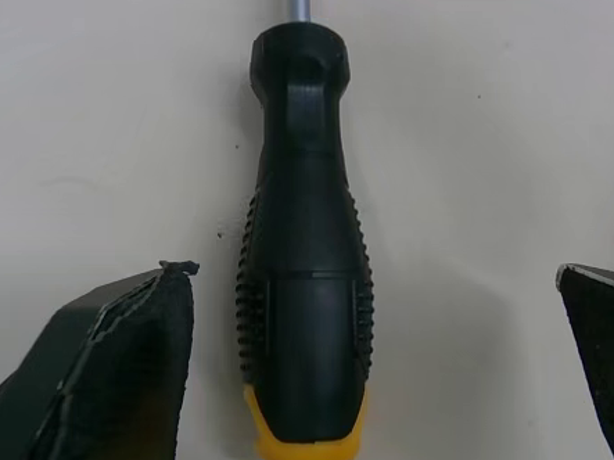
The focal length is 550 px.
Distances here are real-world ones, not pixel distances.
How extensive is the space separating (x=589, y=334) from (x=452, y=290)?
0.099ft

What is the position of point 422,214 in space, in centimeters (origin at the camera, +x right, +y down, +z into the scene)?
(2.4, -0.3, 11.4)

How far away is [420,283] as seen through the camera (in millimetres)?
110

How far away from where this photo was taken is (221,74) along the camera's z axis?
12.0 cm

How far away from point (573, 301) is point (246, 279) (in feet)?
0.193

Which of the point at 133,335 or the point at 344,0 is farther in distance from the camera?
the point at 344,0

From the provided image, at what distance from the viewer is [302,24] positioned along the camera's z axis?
0.115m

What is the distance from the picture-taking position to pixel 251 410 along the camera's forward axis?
9.7 cm

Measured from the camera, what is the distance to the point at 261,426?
0.312 feet

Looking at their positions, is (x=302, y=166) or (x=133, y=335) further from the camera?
(x=302, y=166)

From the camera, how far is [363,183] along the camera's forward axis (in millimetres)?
115

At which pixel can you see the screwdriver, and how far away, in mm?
(302,290), 95 mm

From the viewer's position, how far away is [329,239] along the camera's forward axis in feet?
0.328

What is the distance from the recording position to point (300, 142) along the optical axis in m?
0.108

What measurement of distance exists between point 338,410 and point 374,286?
0.027 metres

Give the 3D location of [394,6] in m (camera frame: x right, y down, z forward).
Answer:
(0.020, -0.050, 0.124)

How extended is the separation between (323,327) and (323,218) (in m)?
0.020

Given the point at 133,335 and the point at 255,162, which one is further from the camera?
the point at 255,162
